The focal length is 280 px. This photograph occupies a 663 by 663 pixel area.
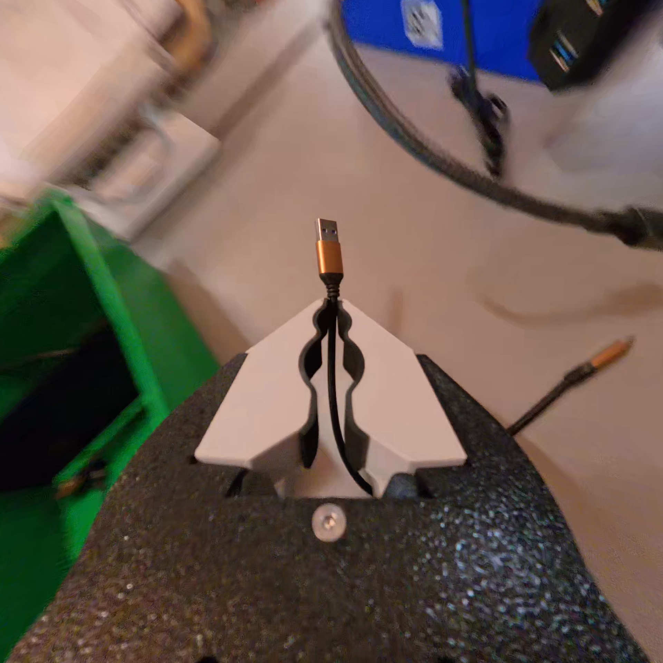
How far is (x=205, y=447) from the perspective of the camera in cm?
6.7

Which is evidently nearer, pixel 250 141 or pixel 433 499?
pixel 433 499

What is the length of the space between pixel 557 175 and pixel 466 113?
106 mm

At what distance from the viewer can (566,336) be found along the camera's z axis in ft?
0.54

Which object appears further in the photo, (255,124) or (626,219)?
(255,124)

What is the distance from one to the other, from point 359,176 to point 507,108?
0.13 m

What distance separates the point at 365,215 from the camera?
24.8 centimetres

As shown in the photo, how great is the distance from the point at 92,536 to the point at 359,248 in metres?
0.23

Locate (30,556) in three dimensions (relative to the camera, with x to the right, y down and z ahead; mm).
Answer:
(-221, 165, 204)

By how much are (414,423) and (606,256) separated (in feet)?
0.63

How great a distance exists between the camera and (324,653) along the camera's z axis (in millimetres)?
37

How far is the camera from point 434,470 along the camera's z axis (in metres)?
0.06

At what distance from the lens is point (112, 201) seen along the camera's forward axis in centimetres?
40.8

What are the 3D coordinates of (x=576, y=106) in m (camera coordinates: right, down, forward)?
(0.190, -0.175, 0.216)

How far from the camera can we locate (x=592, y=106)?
0.21m

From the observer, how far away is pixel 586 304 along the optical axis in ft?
0.55

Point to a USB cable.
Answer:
[329, 251]
